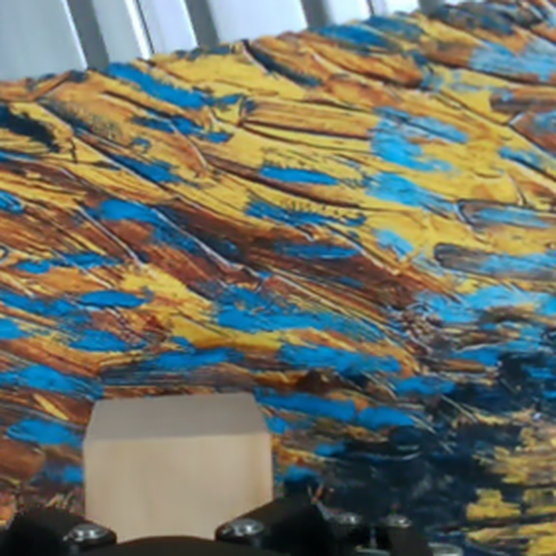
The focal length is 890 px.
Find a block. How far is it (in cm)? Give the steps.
Position in the image: (179, 460)
Opposite edges: (86, 470), (272, 463)
Apparent span = sqrt((272 - 86)**2 + (470 - 463)**2) = 186 px
True span ~ 5.9 cm
Depth = focal length * true span / apparent span = 890 * 5.9 / 186 = 28.2 cm
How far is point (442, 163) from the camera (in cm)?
33.6
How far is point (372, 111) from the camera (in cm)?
33.3
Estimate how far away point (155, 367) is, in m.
0.340
